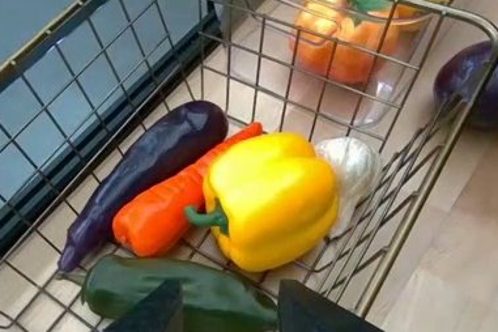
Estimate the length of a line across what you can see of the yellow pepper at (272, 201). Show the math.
Physical span ≈ 7.7 cm
Endpoints: (243, 142), (300, 256)
Span in pixels = √((300 - 243)² + (256 - 142)²) = 127 px
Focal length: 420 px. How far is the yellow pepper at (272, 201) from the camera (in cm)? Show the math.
Depth = focal length × physical span / span in pixels = 420 × 7.7 / 127 = 25.5 cm
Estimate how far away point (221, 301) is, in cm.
25.5
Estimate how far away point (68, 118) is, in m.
1.360
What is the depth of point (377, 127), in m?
0.339
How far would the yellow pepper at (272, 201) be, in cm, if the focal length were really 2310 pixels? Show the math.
Depth = focal length × physical span / span in pixels = 2310 × 7.7 / 127 = 140.1 cm
